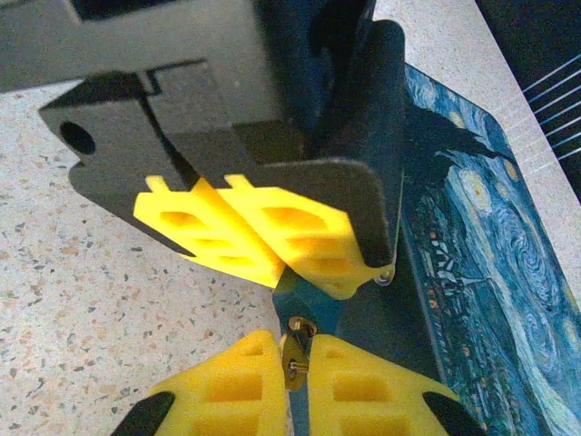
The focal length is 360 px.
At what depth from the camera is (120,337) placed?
13.6 cm

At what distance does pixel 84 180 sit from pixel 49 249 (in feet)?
0.31

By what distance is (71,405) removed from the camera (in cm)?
12.1

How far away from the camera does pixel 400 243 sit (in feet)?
0.38

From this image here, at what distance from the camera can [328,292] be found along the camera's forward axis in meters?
0.10

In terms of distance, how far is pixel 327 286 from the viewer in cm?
9.3

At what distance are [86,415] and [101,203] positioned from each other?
96 millimetres

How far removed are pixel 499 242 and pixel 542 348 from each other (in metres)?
0.04

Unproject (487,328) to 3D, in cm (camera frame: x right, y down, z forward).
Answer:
(6.6, 3.6, 12.0)

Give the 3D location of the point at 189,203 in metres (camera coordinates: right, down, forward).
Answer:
(-0.018, -0.003, 0.062)

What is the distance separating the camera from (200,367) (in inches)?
2.88

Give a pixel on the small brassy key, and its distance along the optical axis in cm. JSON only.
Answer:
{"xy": [295, 361], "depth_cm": 8.6}

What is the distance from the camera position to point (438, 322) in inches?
4.22

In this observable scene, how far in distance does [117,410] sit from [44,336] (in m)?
0.04

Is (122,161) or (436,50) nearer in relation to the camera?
(122,161)

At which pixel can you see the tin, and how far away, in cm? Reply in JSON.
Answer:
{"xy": [481, 237], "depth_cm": 14.3}

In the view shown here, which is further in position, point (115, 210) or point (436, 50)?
point (436, 50)

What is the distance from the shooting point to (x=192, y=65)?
36 mm

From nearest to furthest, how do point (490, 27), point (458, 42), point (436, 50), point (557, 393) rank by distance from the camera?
point (557, 393) < point (436, 50) < point (458, 42) < point (490, 27)
